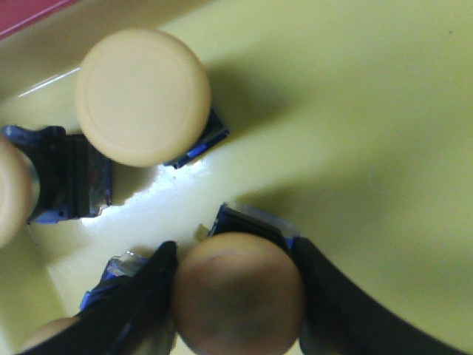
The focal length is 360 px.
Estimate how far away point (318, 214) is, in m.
0.178
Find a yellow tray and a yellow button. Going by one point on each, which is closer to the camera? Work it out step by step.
Yellow tray: at (342, 97), depth ≈ 17.6 cm
Yellow button: at (143, 92), depth ≈ 10.2 cm
Compare the depths: 10.2 < 17.6
Answer: yellow button
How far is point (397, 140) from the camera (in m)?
0.175
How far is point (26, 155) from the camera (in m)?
0.121
